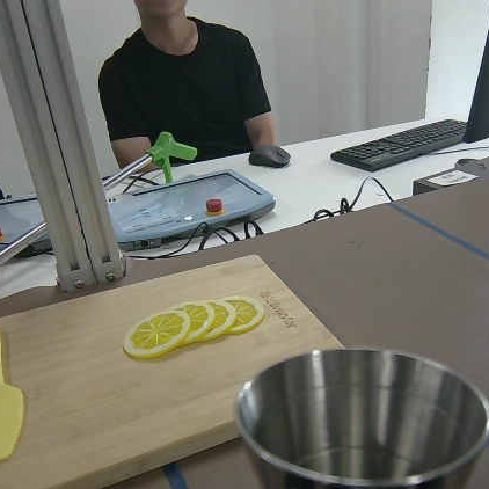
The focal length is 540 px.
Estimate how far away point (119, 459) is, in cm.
35.1
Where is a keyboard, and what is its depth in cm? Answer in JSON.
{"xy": [386, 151], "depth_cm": 126.5}
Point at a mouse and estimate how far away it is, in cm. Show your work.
Pixel: (265, 155)
Endpoints: (250, 153), (290, 158)
Size in pixels = sqrt((290 - 250)**2 + (158 - 153)**2) = 40 px
True size ~ 9.6 cm
Depth = focal length * true size / size in pixels = 540 * 9.6 / 40 = 129.6 cm
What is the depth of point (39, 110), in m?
0.485
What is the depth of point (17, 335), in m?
0.479
